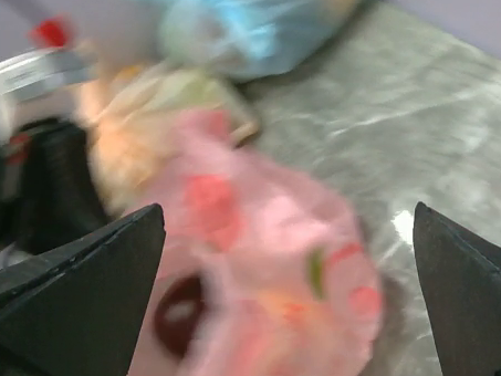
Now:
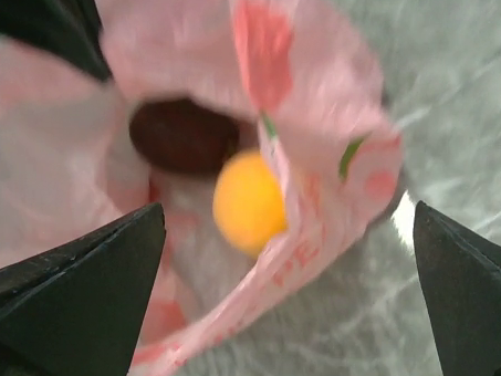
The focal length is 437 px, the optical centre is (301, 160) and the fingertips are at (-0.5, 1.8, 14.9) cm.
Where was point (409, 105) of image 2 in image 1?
[391, 233]
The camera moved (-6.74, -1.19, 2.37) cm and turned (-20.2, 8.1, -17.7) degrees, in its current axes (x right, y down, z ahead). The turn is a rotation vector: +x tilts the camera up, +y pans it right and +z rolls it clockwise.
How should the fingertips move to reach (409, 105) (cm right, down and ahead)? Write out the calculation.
Match in image 1: (391, 233)
Lens distortion: small
Corrected for the turn = (391, 233) rotated by (20.2, -8.1, 17.7) degrees = (326, 94)
Parallax in x = 326 - 409 = -83 px
Pixels from centre = 326 - 301 = 25 px
Depth = (focal length × move right - pixels from centre × move ahead) / parallax = (437 × (-6.74) - 25 × 2.37) / (-83) = (-2945.38 - 59.25) / (-83) = -3004.63 / (-83) = 36.2 cm
Right of the camera = (x - centre x) × depth / focal length = (409 - 301) × 36.2 / 437 = 8.9 cm
Down from the camera = (y - centre y) × depth / focal length = (105 - 160) × 36.2 / 437 = -4.6 cm
From the fingertips = (right, down, depth) - fingertips = (8.9, -4.6, 36.2) - (-0.5, 1.8, 14.9) = (9.4, -6.4, 21.3) cm
Would the fingertips close on that exact spot? no
